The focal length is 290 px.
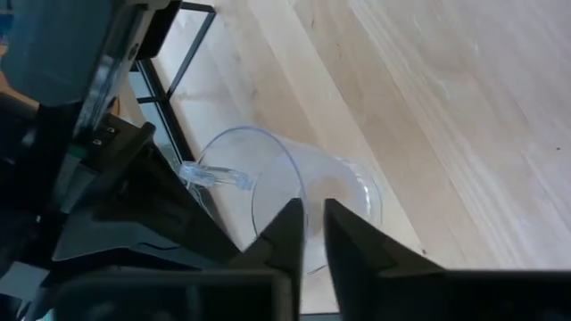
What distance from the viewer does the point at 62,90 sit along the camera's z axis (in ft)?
0.223

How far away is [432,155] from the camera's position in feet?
0.728

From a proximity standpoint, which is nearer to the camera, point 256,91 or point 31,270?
point 31,270

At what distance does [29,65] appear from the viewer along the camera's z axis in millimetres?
64

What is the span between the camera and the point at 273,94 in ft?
1.050

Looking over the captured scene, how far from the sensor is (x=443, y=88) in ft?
0.677

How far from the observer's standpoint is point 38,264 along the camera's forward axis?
0.104 meters

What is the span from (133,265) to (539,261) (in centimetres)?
24.5

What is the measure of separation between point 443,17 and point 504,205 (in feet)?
0.447

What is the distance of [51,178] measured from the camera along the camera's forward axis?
0.315 ft

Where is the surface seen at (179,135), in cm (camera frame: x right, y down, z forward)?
(-18.3, -4.7, 48.8)

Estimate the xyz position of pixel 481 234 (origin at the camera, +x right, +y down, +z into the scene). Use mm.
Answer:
(143, 53, 212)

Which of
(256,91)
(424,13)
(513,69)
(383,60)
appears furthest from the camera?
(256,91)

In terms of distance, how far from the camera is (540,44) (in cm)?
16.7

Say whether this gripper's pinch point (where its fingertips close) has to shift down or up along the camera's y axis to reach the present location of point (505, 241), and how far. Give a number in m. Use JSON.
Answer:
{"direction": "down", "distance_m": 0.036}

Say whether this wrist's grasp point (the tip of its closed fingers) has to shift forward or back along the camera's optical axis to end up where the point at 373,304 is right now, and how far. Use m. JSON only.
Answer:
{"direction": "back", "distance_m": 0.048}

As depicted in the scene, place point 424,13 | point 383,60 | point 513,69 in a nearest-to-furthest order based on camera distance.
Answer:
point 513,69, point 424,13, point 383,60

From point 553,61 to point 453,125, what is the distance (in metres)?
0.062

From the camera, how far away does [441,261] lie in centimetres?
23.6

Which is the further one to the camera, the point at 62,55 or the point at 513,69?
the point at 513,69

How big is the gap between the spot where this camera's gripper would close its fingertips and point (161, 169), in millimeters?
72

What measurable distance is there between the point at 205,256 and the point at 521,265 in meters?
0.214

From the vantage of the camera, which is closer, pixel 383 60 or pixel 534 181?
pixel 534 181

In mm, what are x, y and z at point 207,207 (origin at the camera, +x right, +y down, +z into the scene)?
(-135, 73, 484)

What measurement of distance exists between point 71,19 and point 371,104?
0.721ft

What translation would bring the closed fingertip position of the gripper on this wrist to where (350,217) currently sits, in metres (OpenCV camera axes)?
(0.009, -0.003, -0.022)

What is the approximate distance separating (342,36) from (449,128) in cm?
11.8
